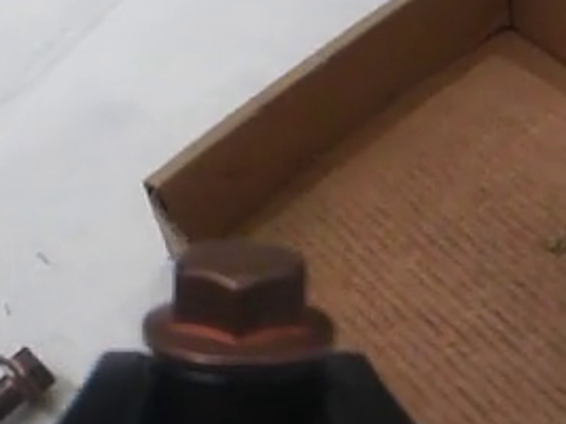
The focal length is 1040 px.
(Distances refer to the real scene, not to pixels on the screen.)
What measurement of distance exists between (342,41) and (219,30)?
0.073 m

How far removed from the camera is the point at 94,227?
0.348 metres

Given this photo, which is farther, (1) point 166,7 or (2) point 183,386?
(1) point 166,7

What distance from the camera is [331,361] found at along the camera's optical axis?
0.113m

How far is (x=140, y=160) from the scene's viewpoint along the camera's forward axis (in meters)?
0.363

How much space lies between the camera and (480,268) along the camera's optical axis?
0.327 meters

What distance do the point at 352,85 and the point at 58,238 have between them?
112 millimetres

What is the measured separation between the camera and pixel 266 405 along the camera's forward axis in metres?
0.105

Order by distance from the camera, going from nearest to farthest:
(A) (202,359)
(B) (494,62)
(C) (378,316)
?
1. (A) (202,359)
2. (C) (378,316)
3. (B) (494,62)

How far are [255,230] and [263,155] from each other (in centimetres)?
2.5

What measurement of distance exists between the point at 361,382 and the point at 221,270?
19mm

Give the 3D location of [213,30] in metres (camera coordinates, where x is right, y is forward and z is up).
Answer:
(-0.027, 0.394, 0.069)

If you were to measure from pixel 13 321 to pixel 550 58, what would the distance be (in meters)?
0.204

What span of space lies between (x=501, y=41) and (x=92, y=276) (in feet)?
0.548

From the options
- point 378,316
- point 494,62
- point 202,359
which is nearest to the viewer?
point 202,359

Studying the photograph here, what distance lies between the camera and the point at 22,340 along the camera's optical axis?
1.073 feet

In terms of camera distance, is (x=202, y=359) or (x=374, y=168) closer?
(x=202, y=359)

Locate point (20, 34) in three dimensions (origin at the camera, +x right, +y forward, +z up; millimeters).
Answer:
(-103, 402, 70)

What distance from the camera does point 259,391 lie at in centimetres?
10.5

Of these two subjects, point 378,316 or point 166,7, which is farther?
point 166,7

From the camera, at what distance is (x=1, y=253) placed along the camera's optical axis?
346 mm

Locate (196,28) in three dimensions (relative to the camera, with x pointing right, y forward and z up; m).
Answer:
(-0.033, 0.395, 0.071)

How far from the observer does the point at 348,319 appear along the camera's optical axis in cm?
32.0
